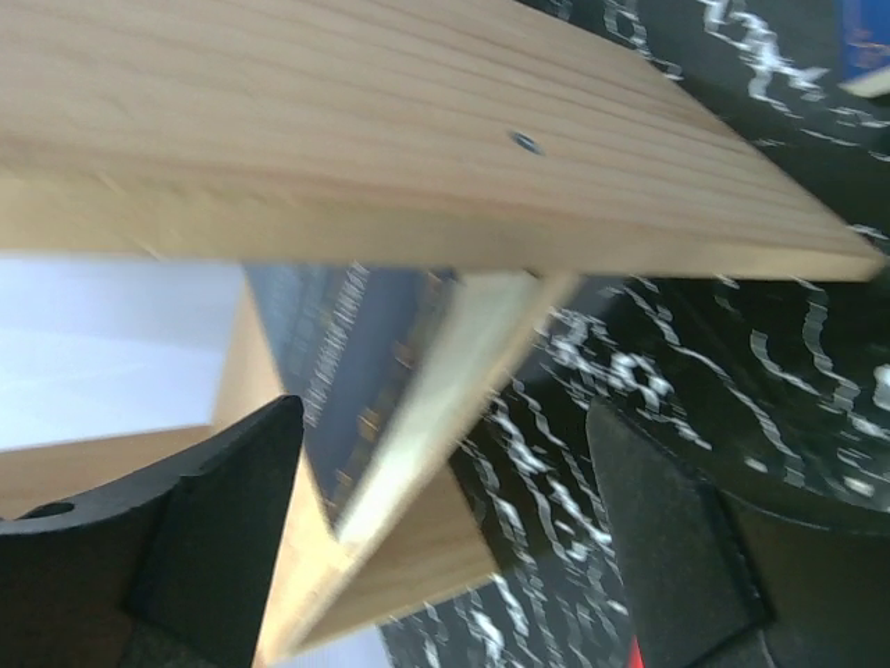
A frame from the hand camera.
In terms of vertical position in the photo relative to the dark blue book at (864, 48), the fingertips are further down.
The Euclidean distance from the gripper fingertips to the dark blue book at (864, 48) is 0.25 meters.
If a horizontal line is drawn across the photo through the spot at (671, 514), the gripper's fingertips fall above it.
